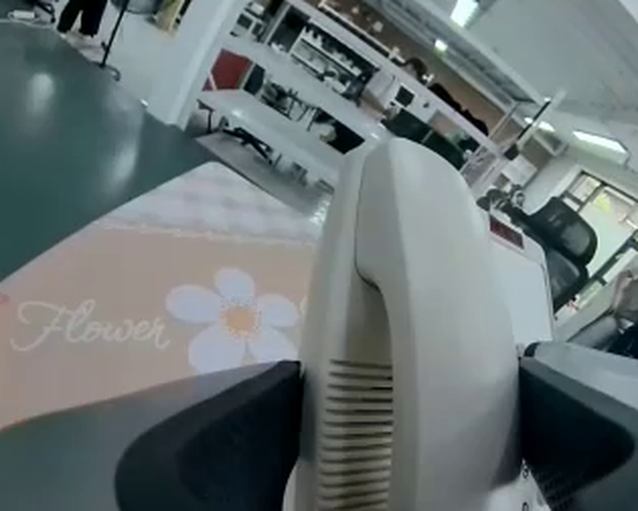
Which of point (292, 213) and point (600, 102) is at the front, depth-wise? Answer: point (292, 213)
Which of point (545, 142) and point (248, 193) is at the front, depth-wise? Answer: point (248, 193)
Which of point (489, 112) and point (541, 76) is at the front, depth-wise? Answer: point (541, 76)
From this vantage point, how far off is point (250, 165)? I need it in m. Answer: 2.57
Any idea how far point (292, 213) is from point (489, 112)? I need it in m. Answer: 6.33
